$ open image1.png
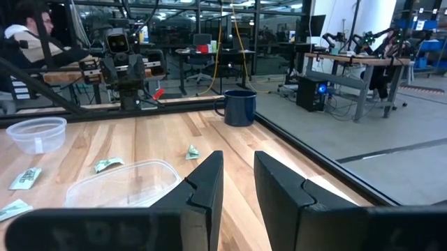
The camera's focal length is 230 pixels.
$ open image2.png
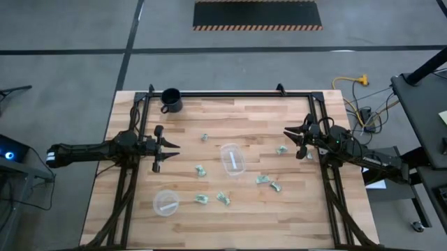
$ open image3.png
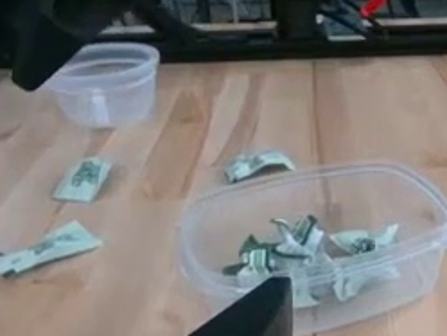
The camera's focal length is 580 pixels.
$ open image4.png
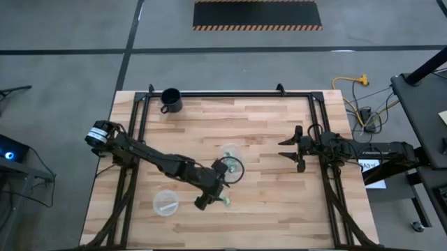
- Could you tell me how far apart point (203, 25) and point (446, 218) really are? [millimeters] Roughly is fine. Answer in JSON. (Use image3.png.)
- {"value_mm": 552}
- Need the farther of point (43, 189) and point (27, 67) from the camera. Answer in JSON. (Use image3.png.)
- {"value": "point (43, 189)"}
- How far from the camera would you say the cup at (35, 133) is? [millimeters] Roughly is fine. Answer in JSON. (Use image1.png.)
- {"value_mm": 509}
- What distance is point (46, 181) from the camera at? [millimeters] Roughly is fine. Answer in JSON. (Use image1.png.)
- {"value_mm": 395}
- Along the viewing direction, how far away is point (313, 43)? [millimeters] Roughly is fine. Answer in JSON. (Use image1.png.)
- {"value_mm": 3529}
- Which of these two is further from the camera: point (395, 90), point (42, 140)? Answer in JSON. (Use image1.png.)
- {"value": "point (395, 90)"}
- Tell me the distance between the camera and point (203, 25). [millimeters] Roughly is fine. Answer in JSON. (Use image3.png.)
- {"value_mm": 791}
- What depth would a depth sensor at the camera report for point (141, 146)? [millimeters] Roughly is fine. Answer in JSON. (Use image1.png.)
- {"value_mm": 529}
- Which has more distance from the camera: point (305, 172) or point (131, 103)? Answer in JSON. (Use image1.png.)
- {"value": "point (131, 103)"}
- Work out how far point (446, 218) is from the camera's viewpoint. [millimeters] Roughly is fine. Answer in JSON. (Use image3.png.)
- {"value_mm": 300}
